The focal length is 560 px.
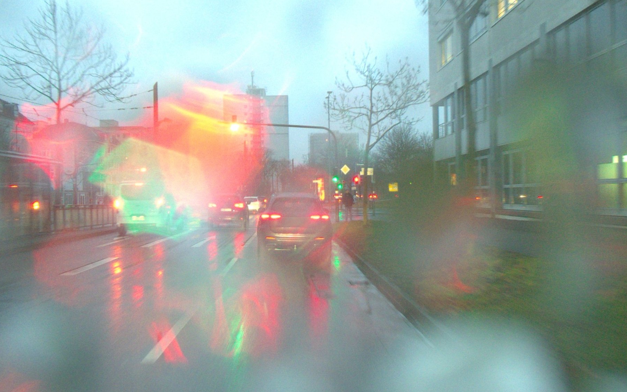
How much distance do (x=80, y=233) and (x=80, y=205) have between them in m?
1.82

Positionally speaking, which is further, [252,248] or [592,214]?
[592,214]

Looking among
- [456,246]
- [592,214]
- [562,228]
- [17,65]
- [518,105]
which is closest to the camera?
[456,246]

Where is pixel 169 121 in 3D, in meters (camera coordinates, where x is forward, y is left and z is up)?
(36.01, 9.21, 4.54)

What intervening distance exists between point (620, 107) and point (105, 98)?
58.7ft

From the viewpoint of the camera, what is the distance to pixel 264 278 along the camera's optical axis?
12.9m

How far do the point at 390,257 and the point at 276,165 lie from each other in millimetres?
3306

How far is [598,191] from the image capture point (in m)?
18.0

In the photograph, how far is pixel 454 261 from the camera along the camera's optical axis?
10360 mm

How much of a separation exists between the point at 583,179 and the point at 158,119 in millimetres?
26012

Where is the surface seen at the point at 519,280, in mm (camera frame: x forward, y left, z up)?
(7777, -2862, -1120)

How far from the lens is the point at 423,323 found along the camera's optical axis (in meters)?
6.97

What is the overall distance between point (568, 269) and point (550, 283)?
1067 mm

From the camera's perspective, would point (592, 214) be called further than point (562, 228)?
Yes

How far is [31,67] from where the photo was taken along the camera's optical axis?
21.1 meters

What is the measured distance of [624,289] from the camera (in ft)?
20.4

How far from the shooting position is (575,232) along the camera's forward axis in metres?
15.1

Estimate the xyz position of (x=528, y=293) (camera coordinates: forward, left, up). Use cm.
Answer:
(680, -262, -113)

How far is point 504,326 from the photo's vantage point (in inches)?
226

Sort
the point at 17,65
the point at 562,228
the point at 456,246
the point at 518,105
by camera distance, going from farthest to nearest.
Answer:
the point at 518,105 > the point at 17,65 > the point at 562,228 > the point at 456,246

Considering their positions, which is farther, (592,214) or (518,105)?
(518,105)

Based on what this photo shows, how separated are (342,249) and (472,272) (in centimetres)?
454

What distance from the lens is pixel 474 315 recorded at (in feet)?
21.1
